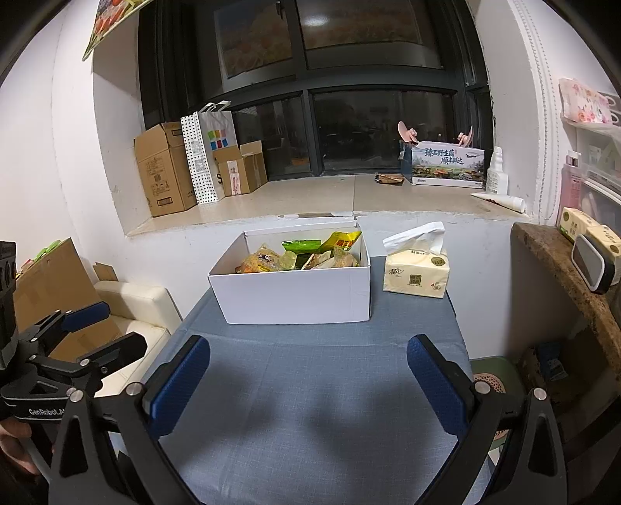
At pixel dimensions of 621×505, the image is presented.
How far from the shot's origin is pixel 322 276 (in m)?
0.382

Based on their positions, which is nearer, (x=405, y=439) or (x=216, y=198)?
(x=405, y=439)

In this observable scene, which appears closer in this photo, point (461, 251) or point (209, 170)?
point (461, 251)

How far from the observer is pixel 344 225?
54.8cm

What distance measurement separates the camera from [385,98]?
816 millimetres

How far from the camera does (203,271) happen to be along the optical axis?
30.78 inches

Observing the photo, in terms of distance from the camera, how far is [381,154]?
0.961 meters

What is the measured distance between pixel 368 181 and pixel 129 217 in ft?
3.317

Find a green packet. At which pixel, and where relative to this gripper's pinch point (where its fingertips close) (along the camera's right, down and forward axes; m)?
(303,246), offset (-0.006, -0.082, 0.356)

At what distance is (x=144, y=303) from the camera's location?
0.833m

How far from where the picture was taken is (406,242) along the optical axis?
0.434 m

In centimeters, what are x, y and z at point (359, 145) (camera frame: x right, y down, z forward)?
(24.6, -55.9, 96.6)

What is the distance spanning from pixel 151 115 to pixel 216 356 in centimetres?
121.6

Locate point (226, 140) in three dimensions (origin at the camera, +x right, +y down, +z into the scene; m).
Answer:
(-0.372, -0.602, 0.957)

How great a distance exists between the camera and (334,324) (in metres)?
0.432

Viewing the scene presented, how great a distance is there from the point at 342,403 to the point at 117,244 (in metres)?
1.097

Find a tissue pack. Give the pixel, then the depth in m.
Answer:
(415, 272), 0.434 m

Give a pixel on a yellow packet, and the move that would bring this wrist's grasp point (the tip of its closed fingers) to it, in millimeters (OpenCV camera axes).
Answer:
[344, 240], offset (76, -94, 349)

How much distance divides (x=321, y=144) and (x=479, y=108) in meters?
0.773
